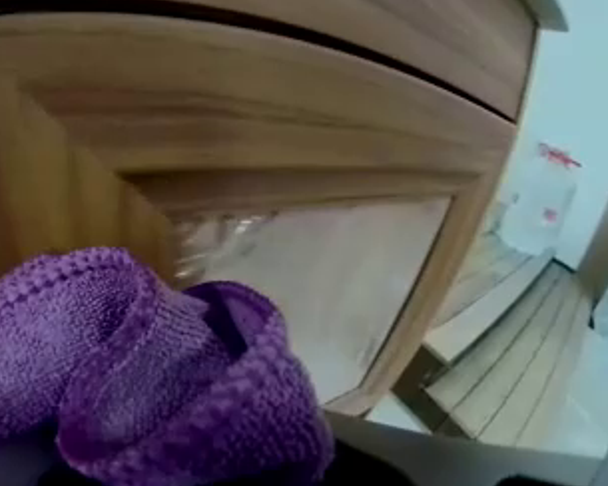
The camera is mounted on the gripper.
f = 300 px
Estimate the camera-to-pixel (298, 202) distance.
10.3 cm
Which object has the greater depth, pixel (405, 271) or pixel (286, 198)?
pixel (405, 271)
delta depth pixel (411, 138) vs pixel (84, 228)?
6.1 cm
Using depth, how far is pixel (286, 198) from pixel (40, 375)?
9.5 cm
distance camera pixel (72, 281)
6.8 cm
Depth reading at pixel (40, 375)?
6.1 cm
